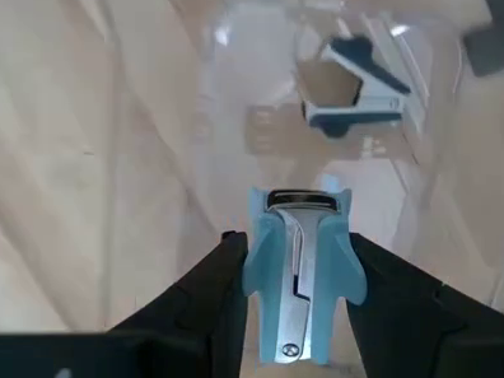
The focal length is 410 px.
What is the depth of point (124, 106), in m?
0.254
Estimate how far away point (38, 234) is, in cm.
28.2
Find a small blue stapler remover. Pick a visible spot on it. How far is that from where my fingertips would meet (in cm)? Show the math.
Where the fingertips would meet: pixel (298, 255), depth ≈ 11.0 cm
Small blue stapler remover: pixel (303, 273), depth ≈ 10.3 cm
Forward = object depth - fingertip depth = 10.3 - 11.0 = -0.7 cm
Right of the fingertips ≈ 0.1 cm
Down from the fingertips ≈ 0.3 cm
Straight-line distance = √(forward² + right² + down²) = √((-0.7)² + 0.1² + 0.3²) = 0.8 cm
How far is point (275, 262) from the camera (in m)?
0.103
